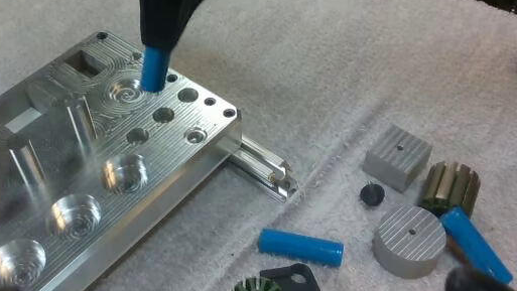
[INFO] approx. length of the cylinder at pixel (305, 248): 0.062 m.
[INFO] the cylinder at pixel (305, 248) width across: 0.018 m.
